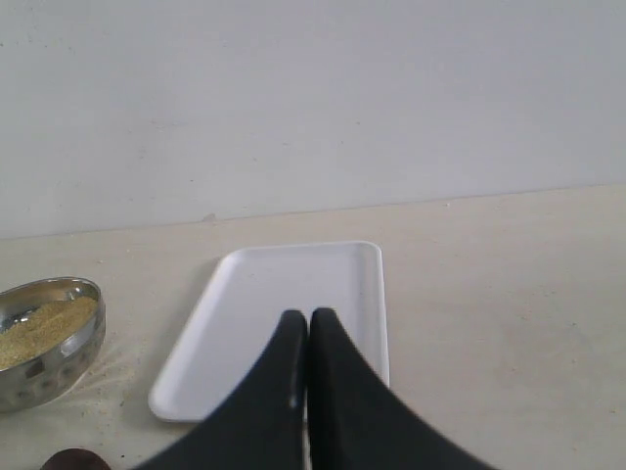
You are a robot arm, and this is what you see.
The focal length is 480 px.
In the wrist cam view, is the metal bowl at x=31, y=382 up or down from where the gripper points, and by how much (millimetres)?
down: 180 mm
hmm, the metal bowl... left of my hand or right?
left
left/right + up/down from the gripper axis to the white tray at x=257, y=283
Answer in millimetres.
left: 55 mm, then down: 193 mm
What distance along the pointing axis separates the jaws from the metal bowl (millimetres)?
207 mm
